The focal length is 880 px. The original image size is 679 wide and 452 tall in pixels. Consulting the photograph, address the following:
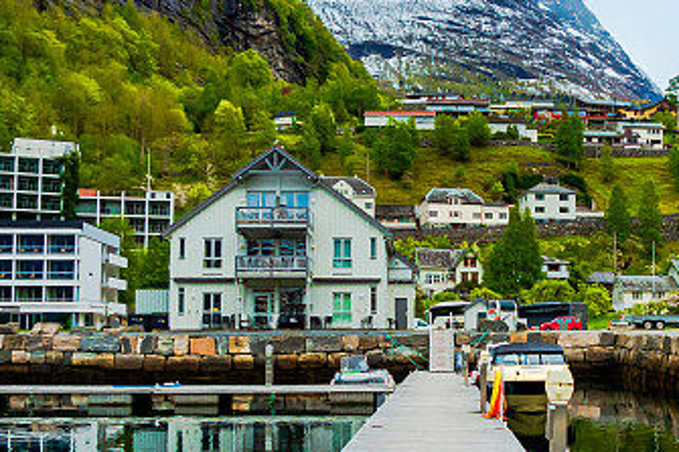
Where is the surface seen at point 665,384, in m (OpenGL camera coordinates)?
(12.64, -6.16, -32.61)

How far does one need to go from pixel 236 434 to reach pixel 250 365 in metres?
12.2

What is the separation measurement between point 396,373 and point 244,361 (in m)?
6.23

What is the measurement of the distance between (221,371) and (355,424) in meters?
12.0

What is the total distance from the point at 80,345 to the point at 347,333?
1103 cm

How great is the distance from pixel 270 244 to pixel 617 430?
28.2m

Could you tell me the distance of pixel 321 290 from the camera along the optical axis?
159 feet

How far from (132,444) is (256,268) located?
2418 cm

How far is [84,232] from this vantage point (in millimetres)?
75004

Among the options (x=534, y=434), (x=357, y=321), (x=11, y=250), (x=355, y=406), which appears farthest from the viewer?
(x=11, y=250)

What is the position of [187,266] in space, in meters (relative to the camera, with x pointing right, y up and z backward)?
(-7.88, -2.27, -49.30)

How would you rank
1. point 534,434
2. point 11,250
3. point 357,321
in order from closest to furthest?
point 534,434
point 357,321
point 11,250

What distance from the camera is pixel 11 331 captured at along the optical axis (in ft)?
140

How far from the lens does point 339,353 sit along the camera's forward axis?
37500 mm

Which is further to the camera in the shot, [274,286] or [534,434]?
[274,286]

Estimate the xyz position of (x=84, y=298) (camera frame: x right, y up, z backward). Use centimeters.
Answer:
(-1990, -601, -7477)

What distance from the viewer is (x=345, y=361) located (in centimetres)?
3367

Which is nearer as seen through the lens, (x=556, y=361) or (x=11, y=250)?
(x=556, y=361)

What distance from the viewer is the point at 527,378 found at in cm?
2310

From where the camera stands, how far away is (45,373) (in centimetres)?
3818

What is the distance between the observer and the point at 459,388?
27543 mm

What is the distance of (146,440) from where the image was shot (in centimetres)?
2446
